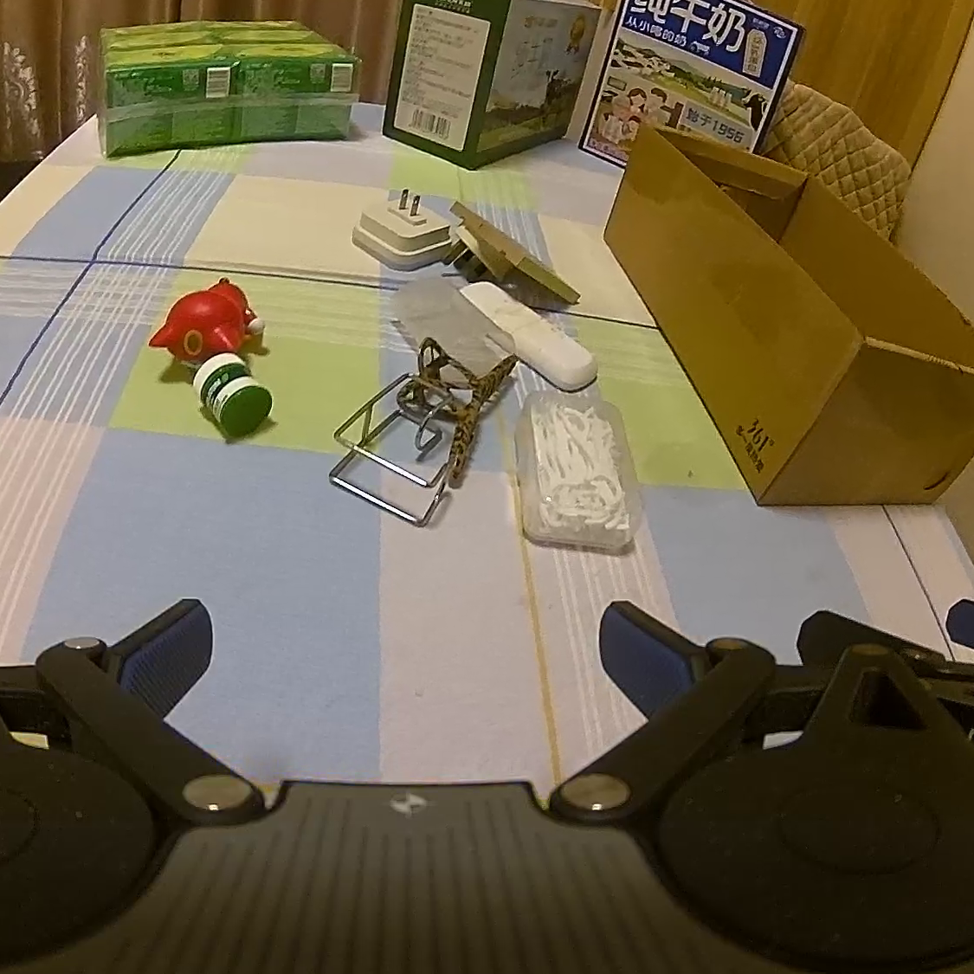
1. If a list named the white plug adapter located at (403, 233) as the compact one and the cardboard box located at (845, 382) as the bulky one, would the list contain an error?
no
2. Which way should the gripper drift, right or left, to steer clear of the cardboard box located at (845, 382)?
left
